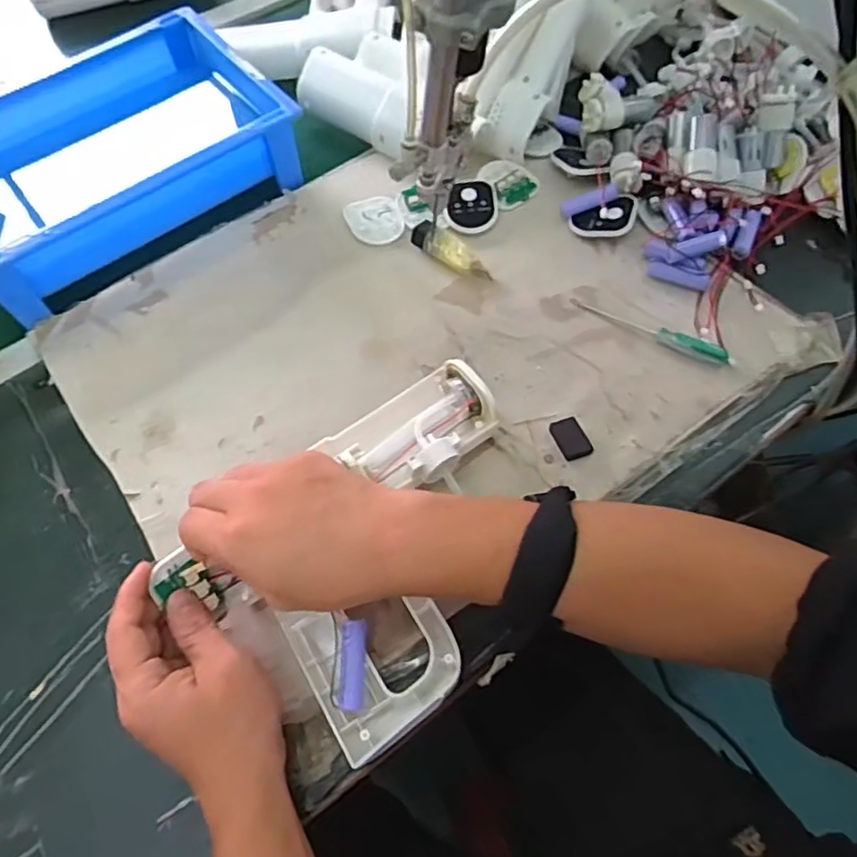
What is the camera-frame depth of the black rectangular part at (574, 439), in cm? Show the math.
Edges: (559, 419), (582, 458)
Physical size parallel to the image plane: about 3.3 cm
Apparent size = sqrt((582 - 559)^2 + (458 - 419)^2) = 45 px
Focal length: about 640 px
Distance = focal length * physical size / apparent size = 640 * 3.3 / 45 = 46.9 cm
